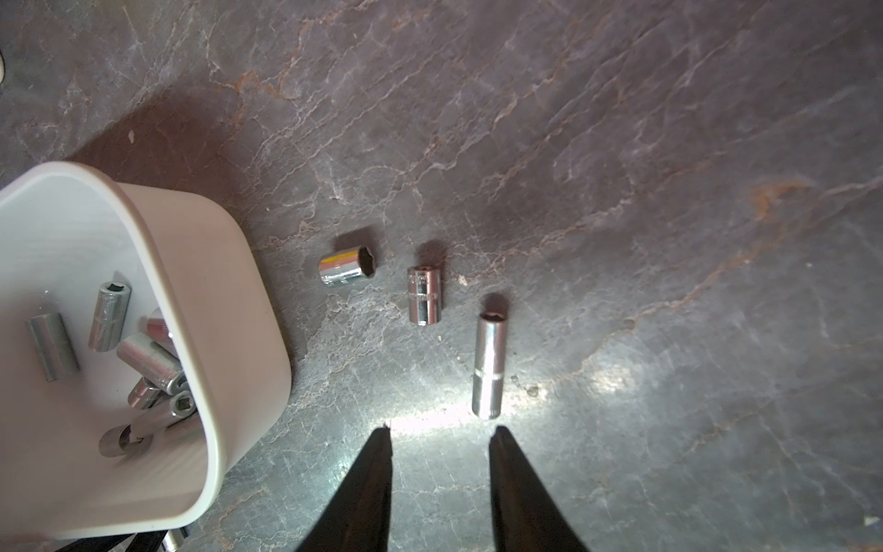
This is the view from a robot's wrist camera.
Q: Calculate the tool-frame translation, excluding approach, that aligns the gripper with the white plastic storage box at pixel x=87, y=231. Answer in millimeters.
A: 219 mm left, 22 mm up
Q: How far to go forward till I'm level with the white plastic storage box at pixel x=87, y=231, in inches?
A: 4.6 in
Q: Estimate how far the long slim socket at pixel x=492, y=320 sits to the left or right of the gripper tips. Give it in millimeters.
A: 26 mm right
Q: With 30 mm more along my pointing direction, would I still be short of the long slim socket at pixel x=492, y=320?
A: Yes
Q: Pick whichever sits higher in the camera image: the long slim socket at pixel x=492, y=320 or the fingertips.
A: The long slim socket at pixel x=492, y=320
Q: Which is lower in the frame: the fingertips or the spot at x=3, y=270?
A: The fingertips
